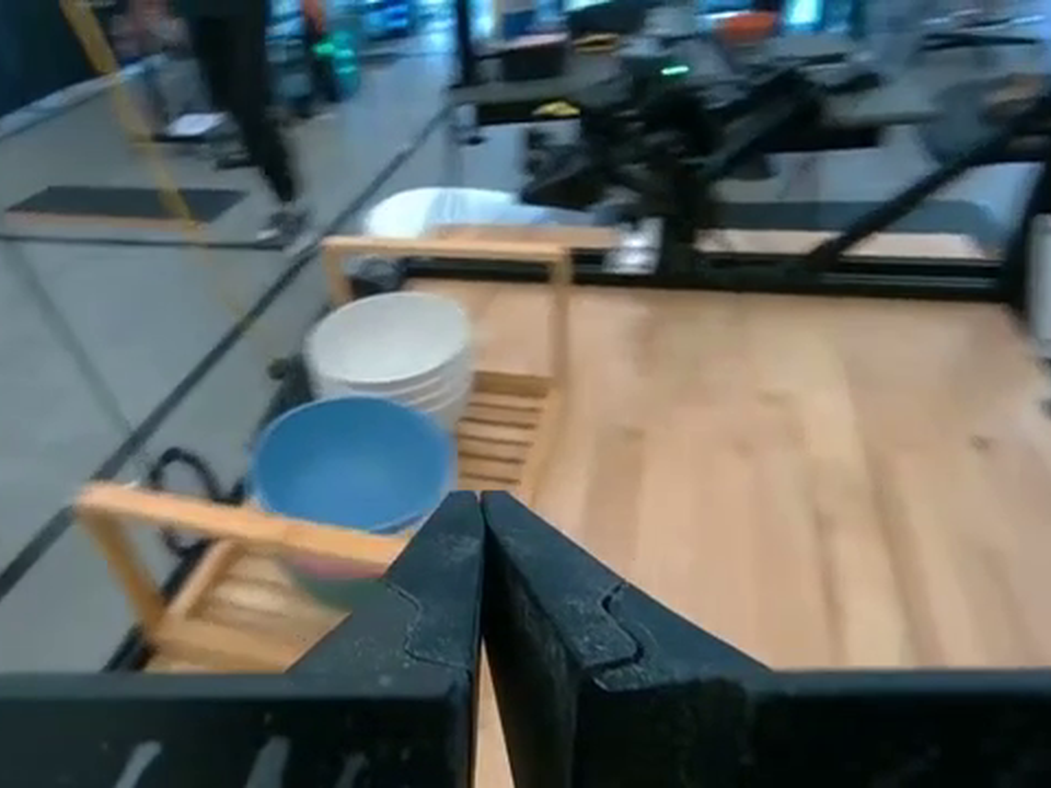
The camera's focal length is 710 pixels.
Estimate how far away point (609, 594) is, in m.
0.070
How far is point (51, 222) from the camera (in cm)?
367.7
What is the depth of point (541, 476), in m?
0.661
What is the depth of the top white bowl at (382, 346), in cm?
65.9
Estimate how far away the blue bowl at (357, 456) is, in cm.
53.5
